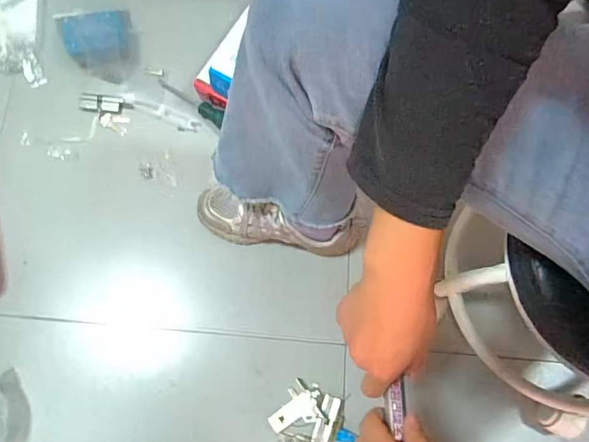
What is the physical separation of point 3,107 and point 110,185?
0.233m

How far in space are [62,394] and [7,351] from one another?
104mm

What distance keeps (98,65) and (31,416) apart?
577 mm

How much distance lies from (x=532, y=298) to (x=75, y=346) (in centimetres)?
62.0

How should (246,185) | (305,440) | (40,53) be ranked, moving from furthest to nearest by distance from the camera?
1. (40,53)
2. (305,440)
3. (246,185)

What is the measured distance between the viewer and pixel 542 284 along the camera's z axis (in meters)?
0.467

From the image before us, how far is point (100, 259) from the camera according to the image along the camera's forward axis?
686mm

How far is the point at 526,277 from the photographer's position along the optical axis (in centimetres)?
47.3

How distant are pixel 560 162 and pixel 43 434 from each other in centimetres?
70.6

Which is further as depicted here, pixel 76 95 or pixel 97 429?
pixel 76 95

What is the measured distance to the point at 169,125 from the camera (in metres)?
0.723

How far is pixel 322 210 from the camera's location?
1.738ft

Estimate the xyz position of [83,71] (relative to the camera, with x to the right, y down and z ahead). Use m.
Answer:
(-0.380, -0.266, 0.762)

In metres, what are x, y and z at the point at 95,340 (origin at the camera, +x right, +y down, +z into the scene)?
(-0.316, 0.190, 0.649)

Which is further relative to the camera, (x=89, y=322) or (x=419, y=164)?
(x=89, y=322)

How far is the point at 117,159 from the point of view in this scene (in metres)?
0.706

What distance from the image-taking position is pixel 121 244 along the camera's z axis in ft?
2.303

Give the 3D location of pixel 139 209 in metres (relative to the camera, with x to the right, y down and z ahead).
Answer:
(-0.263, -0.018, 0.715)

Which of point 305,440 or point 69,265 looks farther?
point 69,265

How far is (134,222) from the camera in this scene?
0.712 metres

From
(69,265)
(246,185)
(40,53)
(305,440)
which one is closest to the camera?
(246,185)

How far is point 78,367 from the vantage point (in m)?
0.633

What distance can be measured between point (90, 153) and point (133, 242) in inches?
6.36
